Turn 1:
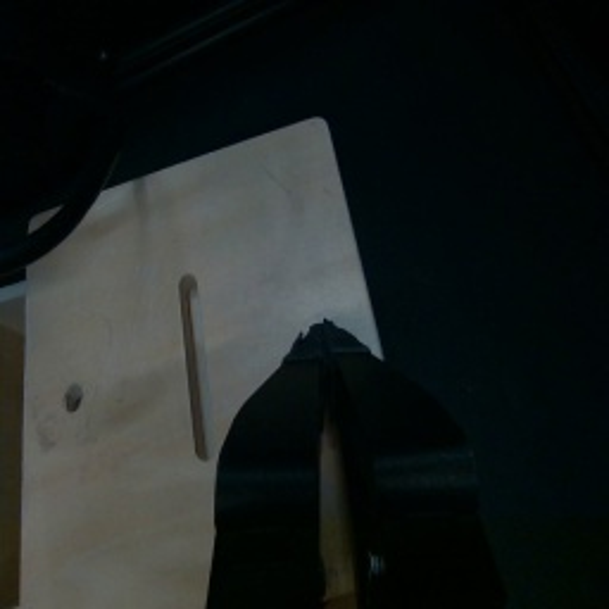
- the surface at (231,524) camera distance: 7.0 centimeters
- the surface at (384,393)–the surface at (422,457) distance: 2.2 centimeters
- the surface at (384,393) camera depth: 9.5 centimeters
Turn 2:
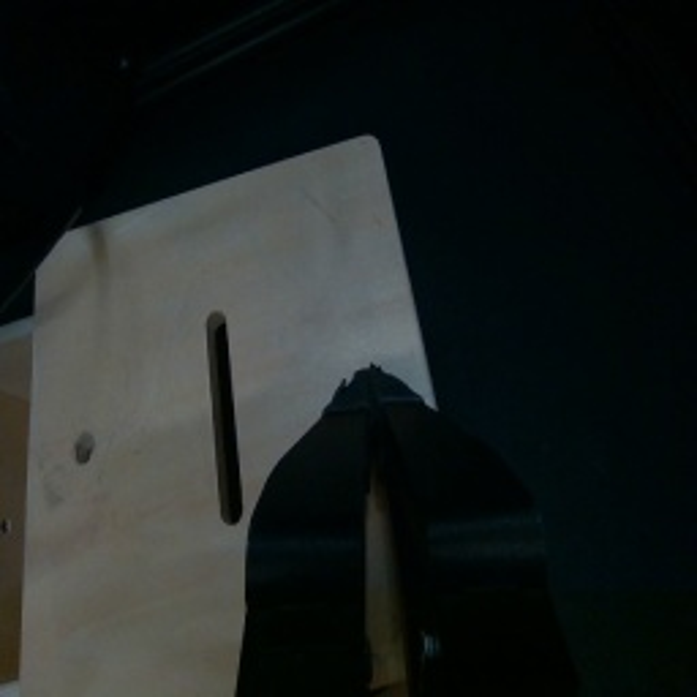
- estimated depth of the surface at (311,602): 7.1 centimeters
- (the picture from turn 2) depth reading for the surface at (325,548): 7.1 centimeters
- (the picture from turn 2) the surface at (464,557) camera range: 7.2 centimeters
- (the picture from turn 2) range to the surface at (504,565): 7.2 centimeters
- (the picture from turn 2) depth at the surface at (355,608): 7.1 centimeters
